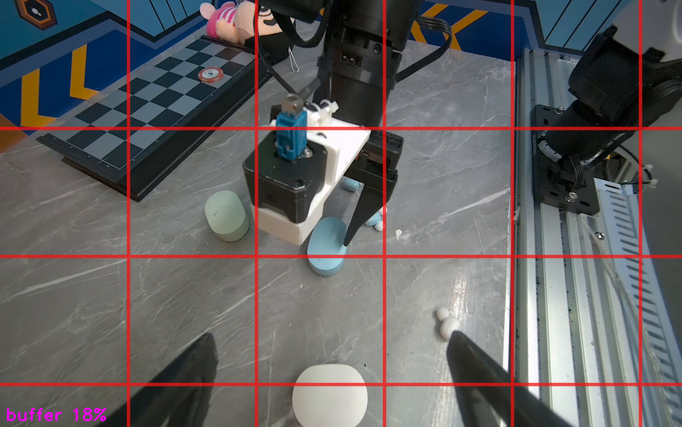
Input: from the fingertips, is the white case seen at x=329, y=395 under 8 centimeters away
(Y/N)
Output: N
